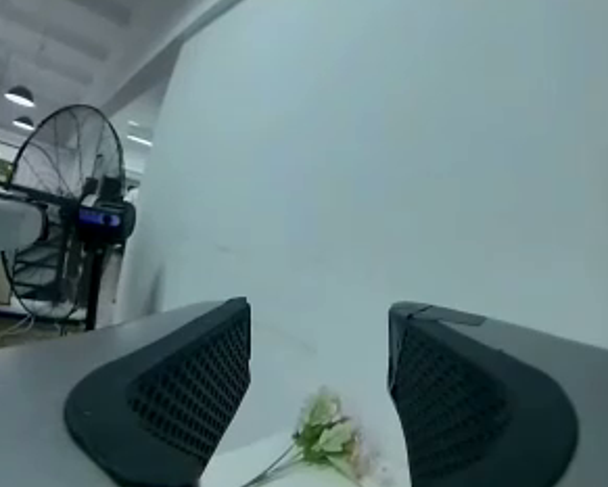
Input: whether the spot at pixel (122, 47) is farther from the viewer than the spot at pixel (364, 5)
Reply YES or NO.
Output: YES
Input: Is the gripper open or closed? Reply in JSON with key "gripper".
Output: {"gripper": "open"}
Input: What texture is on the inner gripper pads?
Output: A dark mesh-like grid
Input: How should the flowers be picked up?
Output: Grip them gently by the stem so the petals and leaves aren't crushed.
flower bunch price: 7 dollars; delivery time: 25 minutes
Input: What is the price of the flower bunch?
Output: The flower bunch costs 7 dollars.
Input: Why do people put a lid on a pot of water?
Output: A lid traps heat, so the water boils faster.
